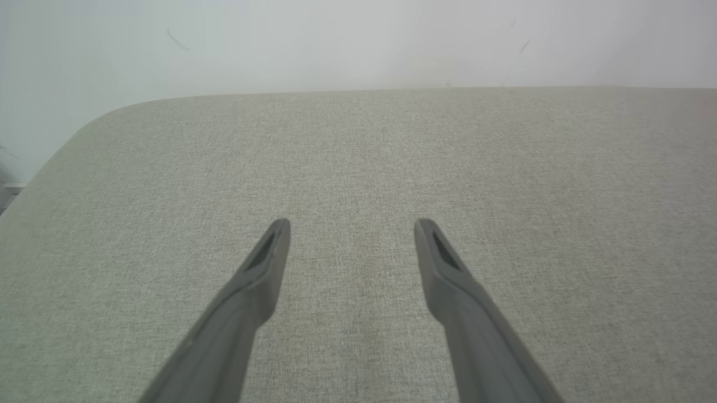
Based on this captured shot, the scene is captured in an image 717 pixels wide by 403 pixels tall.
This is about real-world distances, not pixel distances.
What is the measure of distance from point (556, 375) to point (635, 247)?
4.63 inches

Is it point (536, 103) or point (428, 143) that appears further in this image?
point (536, 103)

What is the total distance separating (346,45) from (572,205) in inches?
16.18

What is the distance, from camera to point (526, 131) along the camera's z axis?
0.32 metres

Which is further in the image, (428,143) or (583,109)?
(583,109)

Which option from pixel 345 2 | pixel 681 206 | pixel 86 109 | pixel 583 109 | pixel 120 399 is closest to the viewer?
pixel 120 399

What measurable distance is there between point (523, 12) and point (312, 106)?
0.39 metres

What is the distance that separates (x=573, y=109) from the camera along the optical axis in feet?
1.18

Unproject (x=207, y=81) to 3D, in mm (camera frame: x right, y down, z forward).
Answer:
(-262, -208, 528)

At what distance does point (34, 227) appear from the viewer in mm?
244

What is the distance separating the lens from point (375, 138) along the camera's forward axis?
30.4 centimetres

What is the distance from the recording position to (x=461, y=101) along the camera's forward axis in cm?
37.0

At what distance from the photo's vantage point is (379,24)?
0.49 m

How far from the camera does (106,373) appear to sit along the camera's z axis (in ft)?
0.55

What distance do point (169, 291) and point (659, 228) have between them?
0.35 meters

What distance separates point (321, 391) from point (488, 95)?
36.9cm

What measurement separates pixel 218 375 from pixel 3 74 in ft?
2.53

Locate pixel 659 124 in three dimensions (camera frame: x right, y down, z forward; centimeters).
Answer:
(32.7, -8.3, 33.7)

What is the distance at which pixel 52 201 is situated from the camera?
265 millimetres

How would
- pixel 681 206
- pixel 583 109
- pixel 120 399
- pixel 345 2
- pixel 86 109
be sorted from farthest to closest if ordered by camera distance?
pixel 86 109 → pixel 345 2 → pixel 583 109 → pixel 681 206 → pixel 120 399

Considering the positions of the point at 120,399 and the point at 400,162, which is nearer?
the point at 120,399

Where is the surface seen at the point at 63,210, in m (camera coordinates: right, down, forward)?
(-0.254, 0.008, 0.254)

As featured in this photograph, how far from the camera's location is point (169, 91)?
1.751 feet
